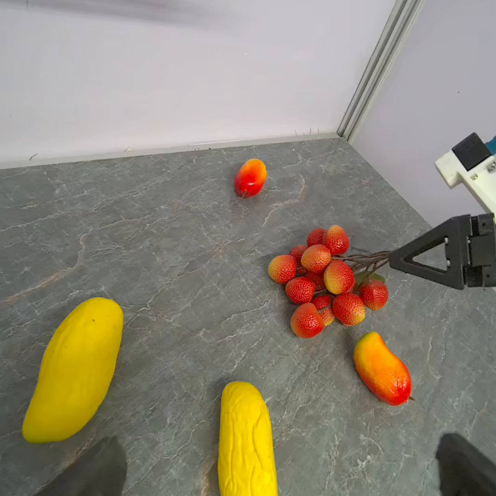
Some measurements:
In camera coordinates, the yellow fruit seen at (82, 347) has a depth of 26.8 cm.
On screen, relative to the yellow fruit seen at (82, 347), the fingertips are lower.
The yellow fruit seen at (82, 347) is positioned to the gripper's left.
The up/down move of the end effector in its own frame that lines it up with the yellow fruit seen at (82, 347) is 8.3 cm down.
